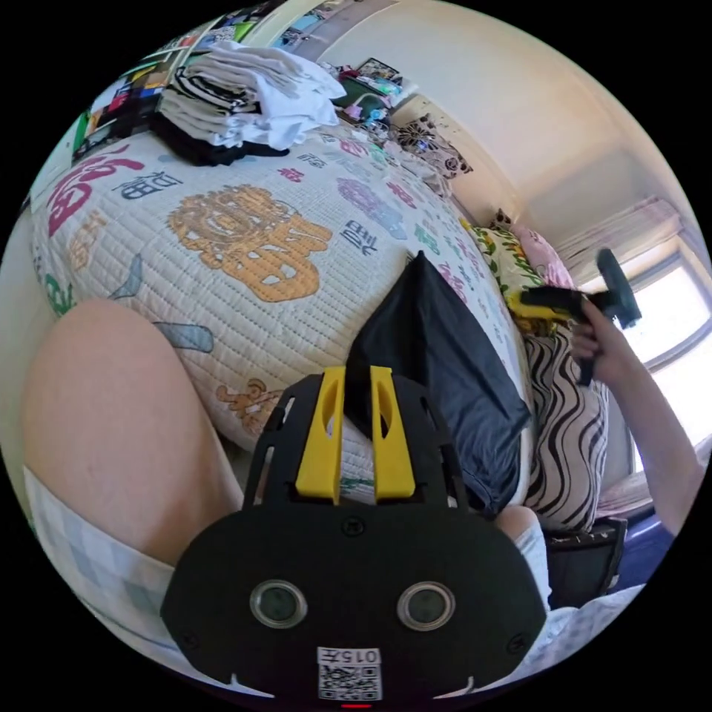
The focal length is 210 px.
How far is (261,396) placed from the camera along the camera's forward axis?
140 millimetres

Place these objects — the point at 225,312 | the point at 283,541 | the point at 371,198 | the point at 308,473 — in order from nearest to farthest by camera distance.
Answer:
the point at 283,541 → the point at 308,473 → the point at 225,312 → the point at 371,198

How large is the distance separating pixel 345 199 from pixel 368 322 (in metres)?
0.237

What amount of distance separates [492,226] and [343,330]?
182.3 centimetres

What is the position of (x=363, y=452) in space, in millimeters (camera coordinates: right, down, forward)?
(5, 81, 180)

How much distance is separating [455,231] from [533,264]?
2.163 ft

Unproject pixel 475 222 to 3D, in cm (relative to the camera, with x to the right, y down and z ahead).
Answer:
(96.4, -114.9, 131.1)

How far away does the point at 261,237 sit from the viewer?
0.166 metres

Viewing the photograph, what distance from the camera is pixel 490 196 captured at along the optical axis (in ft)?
3.706

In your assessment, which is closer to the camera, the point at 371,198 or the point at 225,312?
the point at 225,312

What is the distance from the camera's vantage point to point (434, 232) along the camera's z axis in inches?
18.92

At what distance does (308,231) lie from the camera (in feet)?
0.674

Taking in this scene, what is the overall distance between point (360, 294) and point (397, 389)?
146 mm

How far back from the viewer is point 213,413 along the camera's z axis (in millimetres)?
134

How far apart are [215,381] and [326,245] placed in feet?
0.594

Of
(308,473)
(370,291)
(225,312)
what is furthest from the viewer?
(370,291)

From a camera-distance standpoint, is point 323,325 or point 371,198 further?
point 371,198

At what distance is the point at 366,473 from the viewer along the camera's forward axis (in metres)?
0.185

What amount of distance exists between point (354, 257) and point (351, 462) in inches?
8.85

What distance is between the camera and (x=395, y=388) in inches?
4.02

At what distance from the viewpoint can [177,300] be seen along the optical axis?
0.357 feet

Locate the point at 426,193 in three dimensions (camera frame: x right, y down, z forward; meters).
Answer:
(0.315, -0.781, 0.741)

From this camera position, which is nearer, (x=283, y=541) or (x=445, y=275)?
(x=283, y=541)
